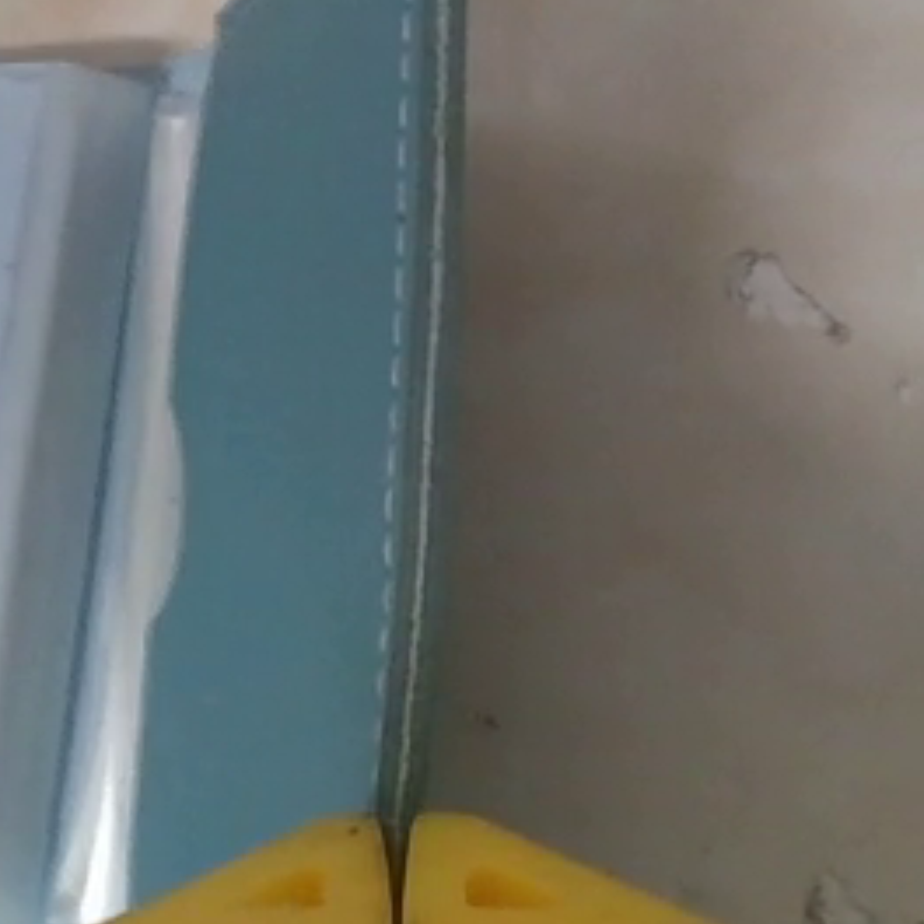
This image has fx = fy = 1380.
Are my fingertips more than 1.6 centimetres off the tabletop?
yes
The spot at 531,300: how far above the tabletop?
0.0 centimetres
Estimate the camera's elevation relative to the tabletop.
12.3 centimetres
